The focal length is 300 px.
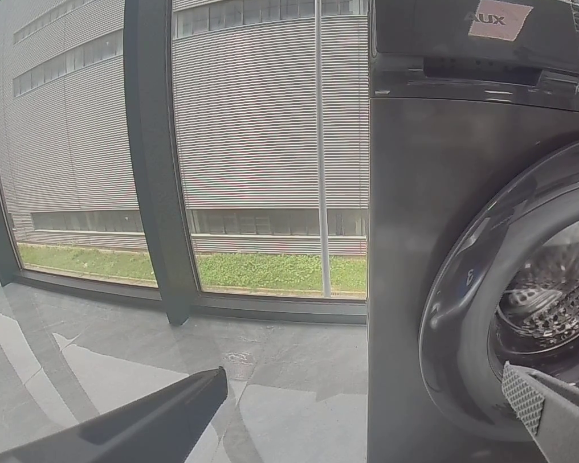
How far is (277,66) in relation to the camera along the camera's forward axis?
0.881 meters

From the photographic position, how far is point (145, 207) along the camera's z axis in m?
0.994

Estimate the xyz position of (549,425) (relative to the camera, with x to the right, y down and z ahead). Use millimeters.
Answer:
(70, 58, 54)

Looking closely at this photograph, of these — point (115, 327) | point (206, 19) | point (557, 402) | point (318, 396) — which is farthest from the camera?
point (115, 327)

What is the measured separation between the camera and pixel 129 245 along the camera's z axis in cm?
128.4

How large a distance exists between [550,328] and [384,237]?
35.6 centimetres

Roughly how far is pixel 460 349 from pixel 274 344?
785 millimetres

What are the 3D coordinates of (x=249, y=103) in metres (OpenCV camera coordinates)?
(-0.144, -0.420, 0.944)

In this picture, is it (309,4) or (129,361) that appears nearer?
(309,4)

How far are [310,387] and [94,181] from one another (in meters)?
1.211

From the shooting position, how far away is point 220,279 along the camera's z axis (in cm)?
121.3

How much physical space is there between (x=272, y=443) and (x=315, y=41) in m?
1.120

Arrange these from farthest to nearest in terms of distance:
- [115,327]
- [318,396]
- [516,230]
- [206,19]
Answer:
1. [115,327]
2. [206,19]
3. [318,396]
4. [516,230]

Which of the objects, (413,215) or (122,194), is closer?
(413,215)

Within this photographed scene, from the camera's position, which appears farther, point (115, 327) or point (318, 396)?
point (115, 327)

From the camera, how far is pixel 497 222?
0.752ft

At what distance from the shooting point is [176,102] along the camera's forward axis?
1.010 m

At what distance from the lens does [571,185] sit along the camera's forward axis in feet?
0.651

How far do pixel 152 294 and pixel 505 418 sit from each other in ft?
4.382

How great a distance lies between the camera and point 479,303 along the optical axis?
26.6cm

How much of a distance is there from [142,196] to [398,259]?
930 mm

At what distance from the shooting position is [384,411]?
1.265 feet

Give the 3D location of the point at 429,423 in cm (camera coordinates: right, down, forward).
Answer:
(20.4, 30.6, 37.7)
